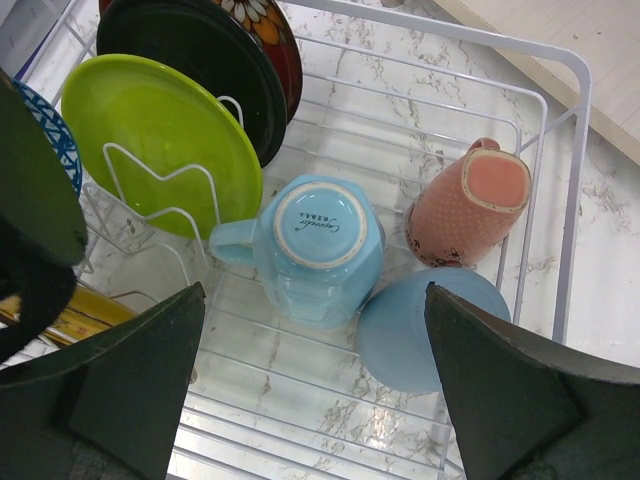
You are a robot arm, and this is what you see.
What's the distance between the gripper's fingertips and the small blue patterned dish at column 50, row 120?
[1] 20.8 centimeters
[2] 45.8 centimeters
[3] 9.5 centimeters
1
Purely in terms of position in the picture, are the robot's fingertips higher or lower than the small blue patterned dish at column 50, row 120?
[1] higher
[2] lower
2
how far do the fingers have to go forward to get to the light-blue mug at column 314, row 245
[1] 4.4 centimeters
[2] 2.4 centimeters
1
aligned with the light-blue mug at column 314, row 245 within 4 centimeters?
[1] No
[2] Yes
2
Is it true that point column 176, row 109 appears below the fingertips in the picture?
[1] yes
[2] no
2
